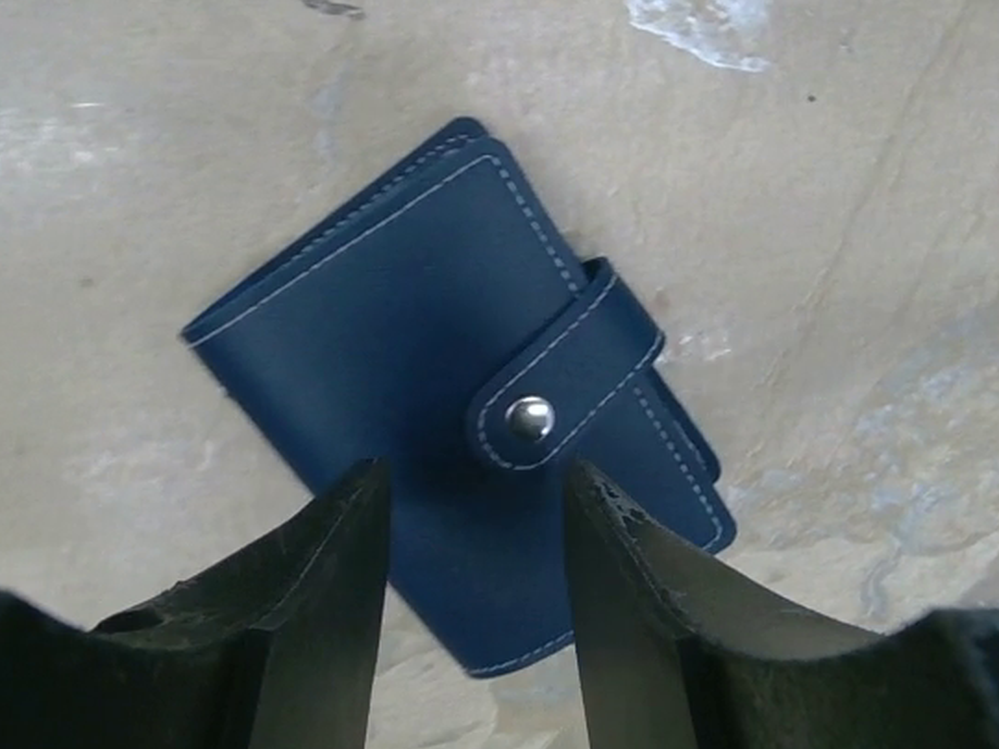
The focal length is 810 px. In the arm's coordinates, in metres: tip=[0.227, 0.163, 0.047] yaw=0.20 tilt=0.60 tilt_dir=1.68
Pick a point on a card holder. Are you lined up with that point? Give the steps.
Card holder: pixel (424, 344)
Spot straight below the gripper: (471, 454)
Offset right in the picture ≈ -0.010 m
Offset up in the picture ≈ 0.022 m
Picture right, in the arm's axes = (cos(yaw), sin(yaw)) = (cos(0.20), sin(0.20)) = (0.980, 0.199)
Picture up, in the arm's axes = (-sin(yaw), cos(yaw)) = (-0.199, 0.980)
Move = offset right × picture right + offset up × picture up = -0.010 × (0.980, 0.199) + 0.022 × (-0.199, 0.980) = (-0.014, 0.020) m
Target = tip + move = (0.227, 0.163) + (-0.014, 0.020) = (0.213, 0.183) m
Distance to move = √((-0.014)² + 0.020²) = 0.024 m
Lined up (within 0.02 m)? 0.024 ≥ 0.02, so no
